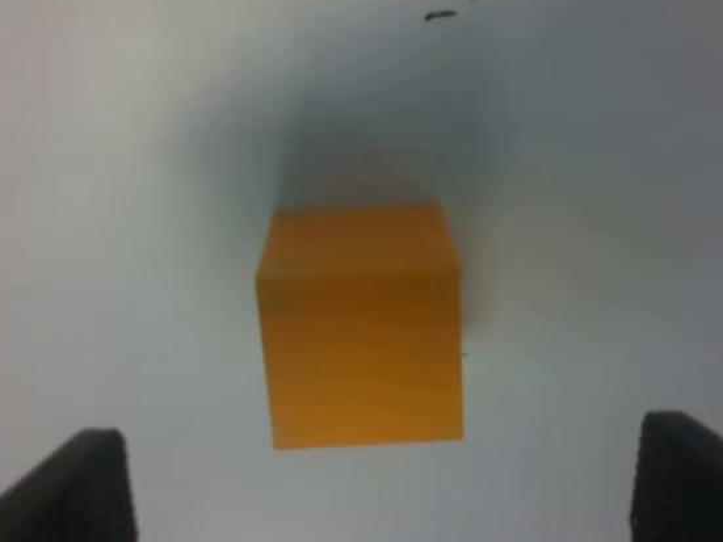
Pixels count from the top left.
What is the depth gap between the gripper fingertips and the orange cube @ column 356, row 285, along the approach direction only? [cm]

Close to 4.3 cm.

